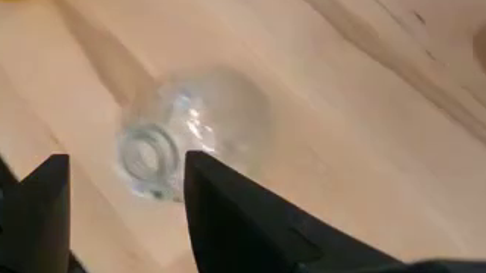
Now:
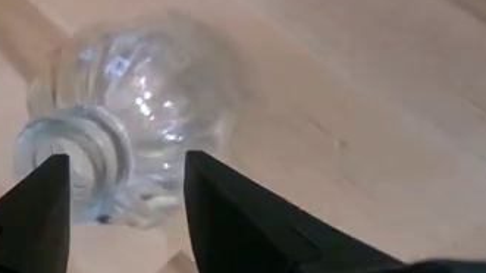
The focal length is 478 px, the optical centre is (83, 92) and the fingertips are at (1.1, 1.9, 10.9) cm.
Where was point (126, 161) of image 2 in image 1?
[179, 157]
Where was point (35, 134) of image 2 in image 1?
[128, 139]
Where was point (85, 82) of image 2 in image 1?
[158, 109]
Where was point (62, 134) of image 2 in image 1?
[146, 140]
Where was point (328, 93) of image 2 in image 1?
[325, 135]
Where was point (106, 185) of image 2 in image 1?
[164, 174]
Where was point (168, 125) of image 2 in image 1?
[209, 142]
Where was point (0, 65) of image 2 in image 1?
[101, 90]
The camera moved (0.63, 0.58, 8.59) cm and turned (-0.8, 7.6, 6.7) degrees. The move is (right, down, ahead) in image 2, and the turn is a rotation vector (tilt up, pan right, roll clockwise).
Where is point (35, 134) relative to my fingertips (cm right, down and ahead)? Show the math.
Match in image 1: (128, 139)
Lens distortion: small
Without the rotation = (128, 139) rotated by (0.8, -7.6, -6.7) degrees = (69, 130)
Disparity in x = 69 - 35 = 34 px
Pixels from centre = 69 - 83 = -14 px
Depth = (focal length * move right - pixels from centre * move ahead) / disparity = (478 * 0.63 - (-14) * 8.59) / 34 = (301.14 - (-120.26)) / 34 = 421.4 / 34 = 12.4 cm
Right of the camera = (x - centre x) * depth / focal length = (35 - 83) * 12.4 / 478 = -1.2 cm
Down from the camera = (y - centre y) * depth / focal length = (134 - 92) * 12.4 / 478 = 1.1 cm
From the fingertips = (right, down, depth) - fingertips = (-1.2, 1.1, 12.4) - (1.1, 1.9, 10.9) = (-2.3, -0.8, 1.5) cm
Between the fingers? no
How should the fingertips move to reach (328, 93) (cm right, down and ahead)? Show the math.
Match in image 1: (325, 135)
Lens distortion: small
Without the rotation = (325, 135) rotated by (0.8, -7.6, -6.7) degrees = (253, 103)
Disparity in x = 253 - 328 = -75 px
Pixels from centre = 253 - 83 = 170 px
Depth = (focal length * move right - pixels from centre * move ahead) / disparity = (478 * 0.63 - 170 * 8.59) / (-75) = (301.14 - 1460.3) / (-75) = -1159.16 / (-75) = 15.5 cm
Right of the camera = (x - centre x) * depth / focal length = (328 - 83) * 15.5 / 478 = 7.9 cm
Down from the camera = (y - centre y) * depth / focal length = (93 - 92) * 15.5 / 478 = 0.0 cm
From the fingertips = (right, down, depth) - fingertips = (7.9, 0.0, 15.5) - (1.1, 1.9, 10.9) = (6.8, -1.9, 4.6) cm
Between the fingers? no
